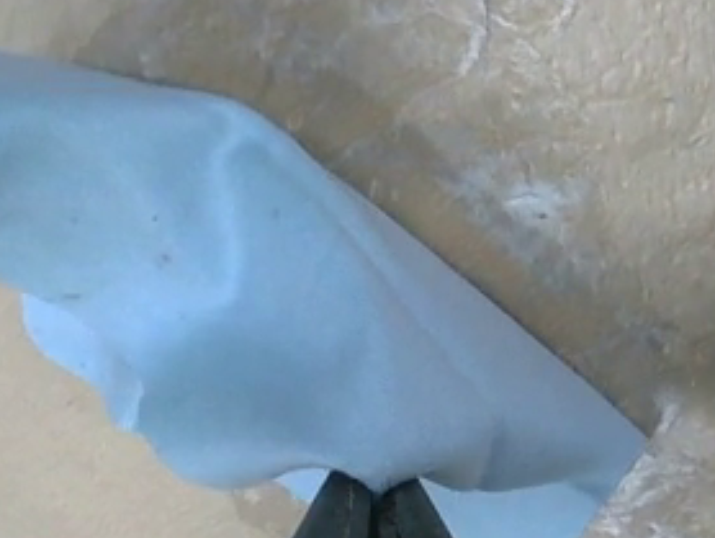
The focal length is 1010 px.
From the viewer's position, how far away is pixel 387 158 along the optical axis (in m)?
0.17

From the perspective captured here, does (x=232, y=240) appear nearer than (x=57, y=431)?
Yes

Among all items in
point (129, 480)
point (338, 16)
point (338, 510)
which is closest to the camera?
point (338, 510)

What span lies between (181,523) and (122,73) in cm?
9.5

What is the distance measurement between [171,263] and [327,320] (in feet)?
0.10

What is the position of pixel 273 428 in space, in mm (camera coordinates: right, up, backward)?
(-12, -24, -148)

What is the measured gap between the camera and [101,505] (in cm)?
22.7

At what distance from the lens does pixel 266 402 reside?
15.0 centimetres

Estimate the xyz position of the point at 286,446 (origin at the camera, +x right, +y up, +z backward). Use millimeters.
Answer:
(-10, -26, -145)

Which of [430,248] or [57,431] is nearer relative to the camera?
[430,248]

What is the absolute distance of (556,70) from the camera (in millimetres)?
155

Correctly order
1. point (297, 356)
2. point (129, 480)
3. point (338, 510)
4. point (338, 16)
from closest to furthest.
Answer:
point (338, 510) → point (297, 356) → point (338, 16) → point (129, 480)

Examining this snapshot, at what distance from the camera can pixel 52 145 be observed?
15.5 centimetres

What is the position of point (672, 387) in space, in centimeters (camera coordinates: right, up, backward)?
(5.1, -1.9, -16.0)

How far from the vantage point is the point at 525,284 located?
0.17 meters

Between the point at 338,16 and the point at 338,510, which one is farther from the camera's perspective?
the point at 338,16

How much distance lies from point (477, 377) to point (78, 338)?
0.256 ft

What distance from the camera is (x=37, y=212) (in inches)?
6.28

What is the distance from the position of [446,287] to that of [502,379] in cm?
1.8

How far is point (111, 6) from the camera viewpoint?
0.616 feet

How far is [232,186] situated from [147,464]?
0.283 ft

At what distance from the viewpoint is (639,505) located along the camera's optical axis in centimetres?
16.8

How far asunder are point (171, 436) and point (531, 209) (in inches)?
2.67
